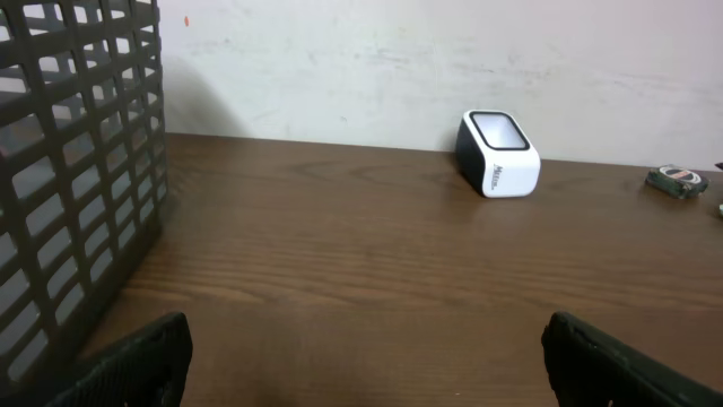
### I'm curious how wide the scanner is. Roughly is fine. Use a full sentence.
To grasp the scanner, the gripper must open about 0.12 m.

### How far does the basket lie from the point of view of this shot? Roughly is fine. Use a full sentence.
The distance from the camera to the basket is 0.21 m.

